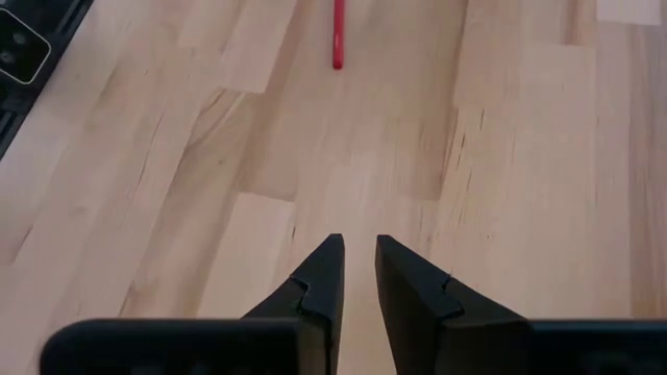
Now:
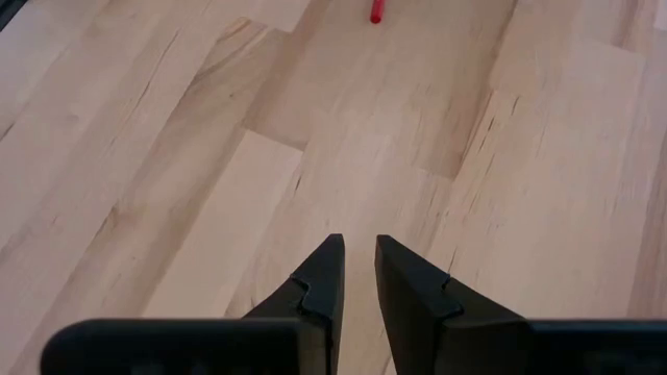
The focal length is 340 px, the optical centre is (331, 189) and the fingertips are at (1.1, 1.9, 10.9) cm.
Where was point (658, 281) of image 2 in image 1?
[656, 278]
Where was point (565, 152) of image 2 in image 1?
[538, 153]
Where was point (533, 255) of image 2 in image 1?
[527, 260]
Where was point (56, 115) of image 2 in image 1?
[67, 210]
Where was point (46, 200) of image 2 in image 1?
[69, 291]
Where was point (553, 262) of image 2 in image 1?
[547, 263]
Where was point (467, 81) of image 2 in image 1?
[433, 105]
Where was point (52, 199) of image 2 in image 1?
[75, 289]
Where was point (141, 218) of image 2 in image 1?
[156, 291]
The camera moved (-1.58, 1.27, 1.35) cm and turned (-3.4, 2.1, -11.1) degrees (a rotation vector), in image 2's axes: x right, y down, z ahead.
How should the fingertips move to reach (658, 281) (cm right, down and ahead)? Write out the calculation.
Same point in image 1: (656, 278)
Lens distortion: small
Corrected for the turn = (656, 278) rotated by (3.4, -2.1, 11.1) degrees = (608, 311)
Disparity in x = 608 - 658 = -50 px
Pixels from centre = 608 - 331 = 277 px
Depth = (focal length · move right - pixels from centre · move ahead) / disparity = (340 · (-1.58) - 277 · 1.35) / (-50) = (-537.2 - 373.95) / (-50) = -911.15 / (-50) = 18.2 cm
Right of the camera ≈ 17.7 cm
Down from the camera ≈ 5.0 cm
Offset = (right, down, depth) - fingertips = (17.7, 5.0, 18.2) - (1.1, 1.9, 10.9) = (16.6, 3.1, 7.3) cm
Would the fingertips close on that exact spot? no
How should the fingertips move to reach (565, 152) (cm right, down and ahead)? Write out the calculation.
Same point in image 1: (538, 153)
Lens distortion: small
Corrected for the turn = (538, 153) rotated by (3.4, -2.1, 11.1) degrees = (527, 172)
Disparity in x = 527 - 565 = -38 px
Pixels from centre = 527 - 331 = 196 px
Depth = (focal length · move right - pixels from centre · move ahead) / disparity = (340 · (-1.58) - 196 · 1.35) / (-38) = (-537.2 - 264.6) / (-38) = -801.8 / (-38) = 21.1 cm
Right of the camera ≈ 14.7 cm
Down from the camera ≈ -2.3 cm
Offset = (right, down, depth) - fingertips = (14.7, -2.3, 21.1) - (1.1, 1.9, 10.9) = (13.6, -4.2, 10.2) cm
Would the fingertips close on that exact spot? no
